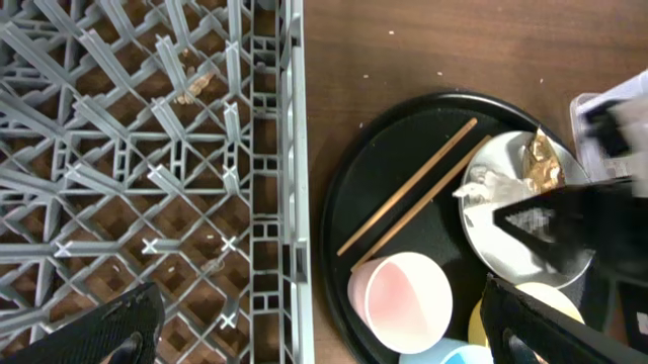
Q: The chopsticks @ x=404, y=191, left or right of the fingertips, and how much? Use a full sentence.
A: With respect to the gripper tips, the lateral displacement of the chopsticks @ x=404, y=191 is 9.1cm to the right.
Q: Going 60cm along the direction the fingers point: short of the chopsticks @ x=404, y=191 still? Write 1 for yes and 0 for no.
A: 0
